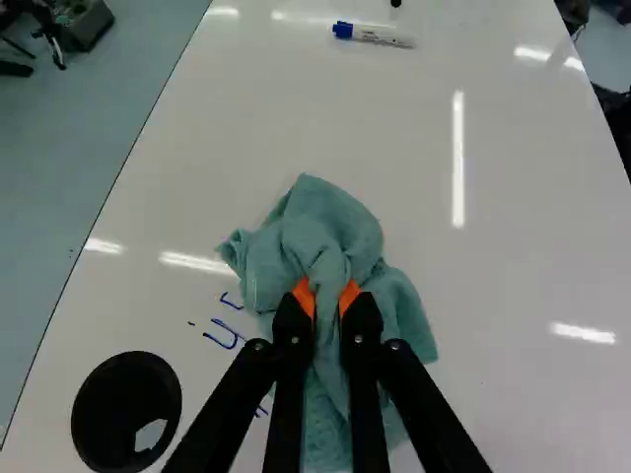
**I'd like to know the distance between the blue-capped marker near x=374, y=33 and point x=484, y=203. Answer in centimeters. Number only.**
29.1

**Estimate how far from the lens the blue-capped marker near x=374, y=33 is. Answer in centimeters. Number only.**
33.5

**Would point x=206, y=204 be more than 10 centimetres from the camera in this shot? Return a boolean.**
True

